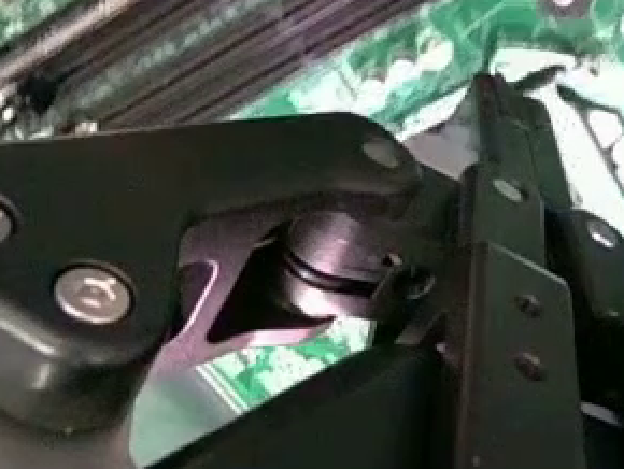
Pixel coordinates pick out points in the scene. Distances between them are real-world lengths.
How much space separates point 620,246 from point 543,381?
51 mm

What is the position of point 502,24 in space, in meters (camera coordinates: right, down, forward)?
(0.040, -0.044, 0.172)

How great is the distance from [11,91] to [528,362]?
135 mm

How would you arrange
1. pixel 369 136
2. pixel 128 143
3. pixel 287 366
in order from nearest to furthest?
pixel 128 143
pixel 369 136
pixel 287 366

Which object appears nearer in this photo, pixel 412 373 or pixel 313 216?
pixel 412 373

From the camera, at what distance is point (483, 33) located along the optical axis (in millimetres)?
174

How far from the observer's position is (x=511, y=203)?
116 mm

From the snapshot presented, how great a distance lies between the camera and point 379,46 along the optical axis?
7.06 inches

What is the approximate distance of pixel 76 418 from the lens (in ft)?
0.250

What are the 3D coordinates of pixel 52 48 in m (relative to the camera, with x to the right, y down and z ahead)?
(-0.051, -0.037, 0.176)

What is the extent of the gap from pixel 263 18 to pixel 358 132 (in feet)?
0.223

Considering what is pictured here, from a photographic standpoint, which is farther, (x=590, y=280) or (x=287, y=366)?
(x=287, y=366)

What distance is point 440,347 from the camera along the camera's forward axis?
91 mm

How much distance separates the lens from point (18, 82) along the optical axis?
18.2 centimetres

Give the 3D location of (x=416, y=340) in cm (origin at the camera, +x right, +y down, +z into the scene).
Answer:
(1.2, 1.2, 9.7)

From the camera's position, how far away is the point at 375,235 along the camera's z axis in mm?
112

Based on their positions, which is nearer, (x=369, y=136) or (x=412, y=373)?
(x=412, y=373)

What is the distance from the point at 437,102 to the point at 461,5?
2.2cm

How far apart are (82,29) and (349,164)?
0.087m

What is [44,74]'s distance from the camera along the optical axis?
0.609ft

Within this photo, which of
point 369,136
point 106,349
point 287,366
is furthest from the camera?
point 287,366

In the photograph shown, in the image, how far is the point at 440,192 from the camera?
123 millimetres
